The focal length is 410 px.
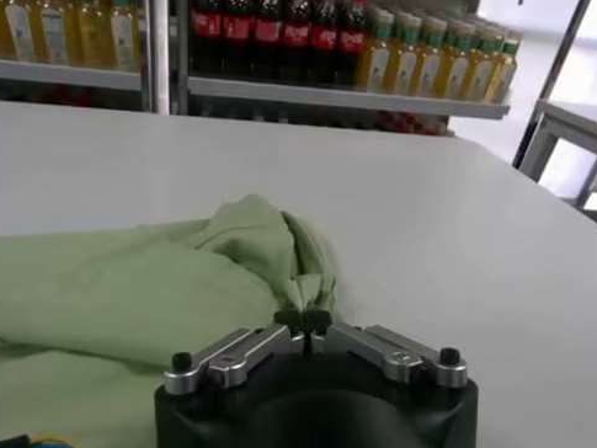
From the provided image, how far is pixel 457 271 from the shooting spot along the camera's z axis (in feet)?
0.999

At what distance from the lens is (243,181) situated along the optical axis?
1.250 feet

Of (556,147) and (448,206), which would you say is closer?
(448,206)

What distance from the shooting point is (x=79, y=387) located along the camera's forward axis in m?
0.179

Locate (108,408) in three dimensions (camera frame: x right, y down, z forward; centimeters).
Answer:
(-8.2, 7.9, 17.2)

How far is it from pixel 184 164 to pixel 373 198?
18.5 centimetres

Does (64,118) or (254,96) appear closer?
(64,118)

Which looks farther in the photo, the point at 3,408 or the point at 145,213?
the point at 145,213

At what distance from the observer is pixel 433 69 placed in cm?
108.6

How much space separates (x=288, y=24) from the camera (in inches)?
38.80

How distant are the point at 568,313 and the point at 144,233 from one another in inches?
11.54

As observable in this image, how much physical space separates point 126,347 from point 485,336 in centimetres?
20.5

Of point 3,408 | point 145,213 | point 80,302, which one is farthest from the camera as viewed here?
point 145,213

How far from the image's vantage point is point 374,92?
1095 mm

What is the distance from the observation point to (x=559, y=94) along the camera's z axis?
1888 millimetres

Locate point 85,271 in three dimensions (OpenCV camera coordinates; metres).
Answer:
(-0.124, 0.028, 0.234)

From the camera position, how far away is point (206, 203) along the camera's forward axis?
335 mm

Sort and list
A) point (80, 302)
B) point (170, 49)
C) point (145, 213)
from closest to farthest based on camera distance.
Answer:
point (80, 302) < point (145, 213) < point (170, 49)

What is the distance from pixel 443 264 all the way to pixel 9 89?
1.331 metres

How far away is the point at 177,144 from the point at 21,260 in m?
0.224

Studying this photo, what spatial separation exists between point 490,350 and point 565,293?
0.105m

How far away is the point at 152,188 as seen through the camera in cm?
34.4

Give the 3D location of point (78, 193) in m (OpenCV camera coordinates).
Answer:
(-0.174, -0.024, 0.319)
